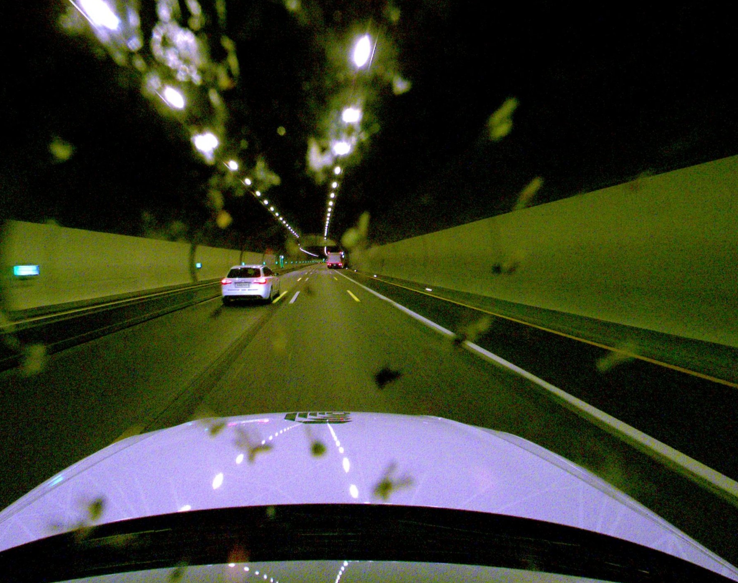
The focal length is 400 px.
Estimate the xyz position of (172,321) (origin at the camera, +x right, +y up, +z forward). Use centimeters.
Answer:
(-515, -80, 996)

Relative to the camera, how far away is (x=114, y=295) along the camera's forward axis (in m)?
17.7

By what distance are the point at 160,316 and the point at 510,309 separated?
9.99 metres

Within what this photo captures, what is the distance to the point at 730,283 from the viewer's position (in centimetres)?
742

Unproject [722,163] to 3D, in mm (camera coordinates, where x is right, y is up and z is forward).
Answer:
(5606, 2064, 7243)

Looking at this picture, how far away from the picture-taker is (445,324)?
9851 mm

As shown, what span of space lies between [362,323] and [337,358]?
352 cm

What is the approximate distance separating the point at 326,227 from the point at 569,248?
61.2 m

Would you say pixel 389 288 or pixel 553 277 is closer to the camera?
pixel 553 277

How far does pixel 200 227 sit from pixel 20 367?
26205mm

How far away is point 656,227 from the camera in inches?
345

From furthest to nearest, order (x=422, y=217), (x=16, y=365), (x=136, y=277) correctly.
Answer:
(x=422, y=217), (x=136, y=277), (x=16, y=365)

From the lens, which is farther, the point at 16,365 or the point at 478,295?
the point at 478,295

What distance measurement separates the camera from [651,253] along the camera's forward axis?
8979 mm

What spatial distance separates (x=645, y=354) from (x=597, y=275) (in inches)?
152

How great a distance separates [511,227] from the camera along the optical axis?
1447 centimetres

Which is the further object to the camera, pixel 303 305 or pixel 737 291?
pixel 303 305

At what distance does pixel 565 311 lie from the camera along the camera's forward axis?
11.3m

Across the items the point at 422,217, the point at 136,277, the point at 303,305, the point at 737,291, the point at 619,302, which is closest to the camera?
the point at 737,291

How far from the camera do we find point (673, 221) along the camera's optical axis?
27.5 ft

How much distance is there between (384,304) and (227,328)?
248 inches

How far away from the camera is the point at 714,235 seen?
7.67 metres

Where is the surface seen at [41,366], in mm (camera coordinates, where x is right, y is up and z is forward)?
(-4954, -1140, 5538)
